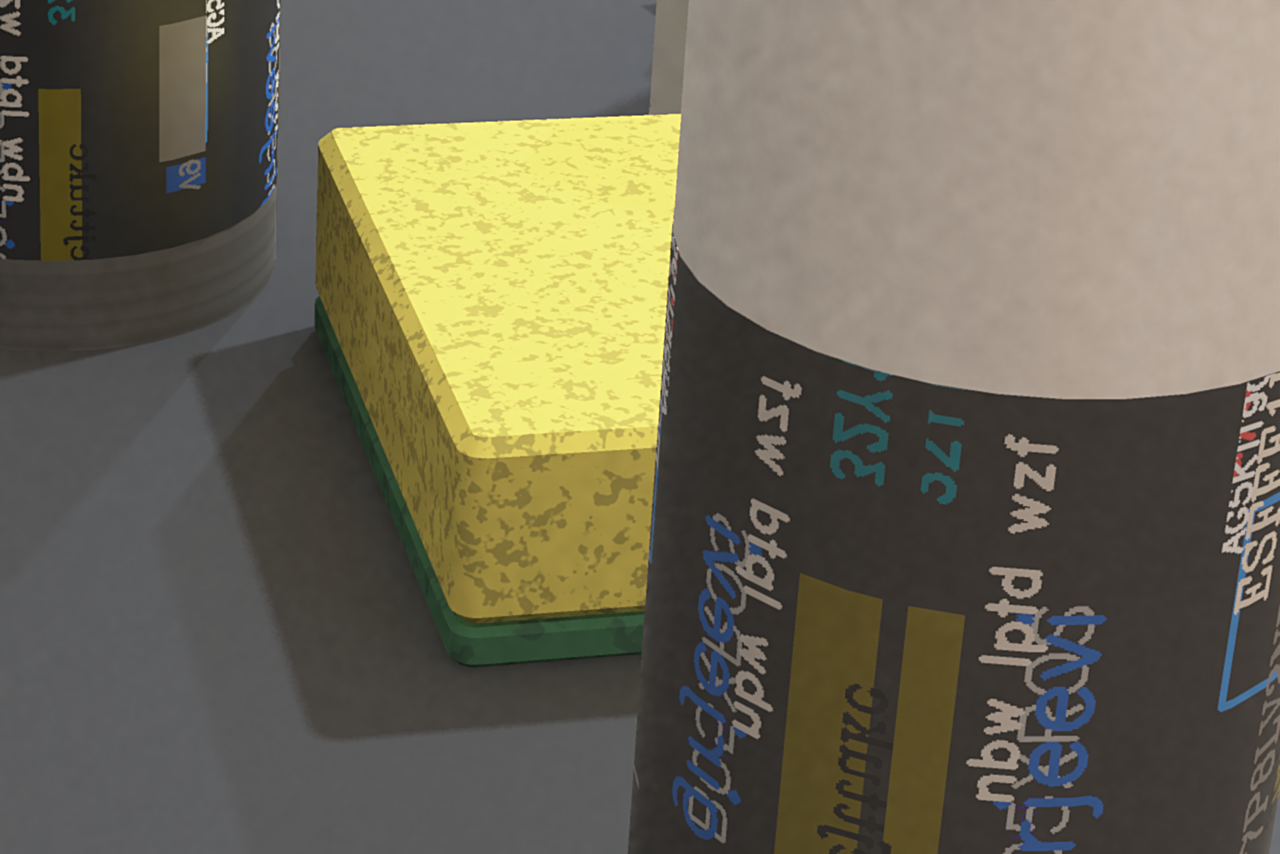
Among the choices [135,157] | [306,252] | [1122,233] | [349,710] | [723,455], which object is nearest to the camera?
[1122,233]

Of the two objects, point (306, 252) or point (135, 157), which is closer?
point (135, 157)

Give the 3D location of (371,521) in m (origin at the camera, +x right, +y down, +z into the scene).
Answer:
(-0.037, 0.013, 0.505)

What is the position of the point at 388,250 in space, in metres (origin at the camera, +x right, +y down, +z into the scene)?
(-0.035, -0.025, 0.506)

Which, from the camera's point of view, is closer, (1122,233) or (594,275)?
(1122,233)

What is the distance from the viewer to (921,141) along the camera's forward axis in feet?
0.926

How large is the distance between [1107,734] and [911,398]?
0.036 meters

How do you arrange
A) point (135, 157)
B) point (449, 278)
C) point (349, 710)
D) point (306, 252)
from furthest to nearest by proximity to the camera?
point (306, 252)
point (135, 157)
point (449, 278)
point (349, 710)

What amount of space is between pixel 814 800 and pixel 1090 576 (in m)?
0.033

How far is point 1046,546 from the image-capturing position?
296 mm

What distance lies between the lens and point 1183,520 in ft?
0.977

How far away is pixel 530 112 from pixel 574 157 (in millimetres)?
105

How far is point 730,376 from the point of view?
0.303 metres

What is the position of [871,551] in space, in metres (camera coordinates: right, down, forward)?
(0.019, 0.010, 0.299)

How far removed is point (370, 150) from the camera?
21.18 inches

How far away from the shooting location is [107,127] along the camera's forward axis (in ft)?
1.746

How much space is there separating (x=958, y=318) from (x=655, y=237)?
230 millimetres

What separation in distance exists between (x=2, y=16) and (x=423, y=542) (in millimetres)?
105

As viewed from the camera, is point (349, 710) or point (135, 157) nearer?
point (349, 710)

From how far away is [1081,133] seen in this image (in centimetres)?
27.9

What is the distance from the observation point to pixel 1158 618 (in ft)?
0.988

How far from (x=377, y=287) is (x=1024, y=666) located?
8.59 inches

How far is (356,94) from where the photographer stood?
64.6 cm
